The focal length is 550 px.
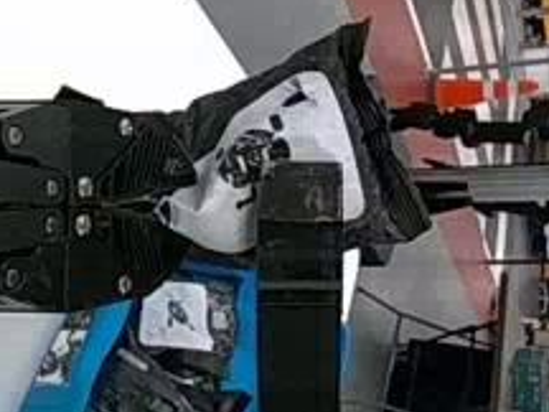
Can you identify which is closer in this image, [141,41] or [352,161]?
[352,161]

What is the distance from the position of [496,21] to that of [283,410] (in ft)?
23.052

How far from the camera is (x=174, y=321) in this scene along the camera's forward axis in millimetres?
425

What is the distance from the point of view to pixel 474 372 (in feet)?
8.297

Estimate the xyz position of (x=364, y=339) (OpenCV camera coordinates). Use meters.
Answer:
(0.464, 0.683, 2.772)

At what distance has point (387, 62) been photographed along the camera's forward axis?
3.140 m

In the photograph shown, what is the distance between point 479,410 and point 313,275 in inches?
100.02

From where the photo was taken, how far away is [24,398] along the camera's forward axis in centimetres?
37.3

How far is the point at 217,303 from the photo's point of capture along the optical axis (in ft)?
1.571

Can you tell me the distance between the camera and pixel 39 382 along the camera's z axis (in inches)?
14.44

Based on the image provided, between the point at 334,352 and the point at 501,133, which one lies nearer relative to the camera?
the point at 334,352

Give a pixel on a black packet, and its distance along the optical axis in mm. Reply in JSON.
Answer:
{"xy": [301, 143], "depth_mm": 182}

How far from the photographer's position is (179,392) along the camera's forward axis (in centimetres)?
38.3

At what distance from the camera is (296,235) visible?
16.4cm

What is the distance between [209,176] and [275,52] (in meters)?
1.990

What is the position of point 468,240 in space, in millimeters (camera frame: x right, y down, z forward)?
(1803, 320, 4897)

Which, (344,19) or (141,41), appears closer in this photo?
(141,41)

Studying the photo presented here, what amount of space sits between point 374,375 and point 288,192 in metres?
2.889
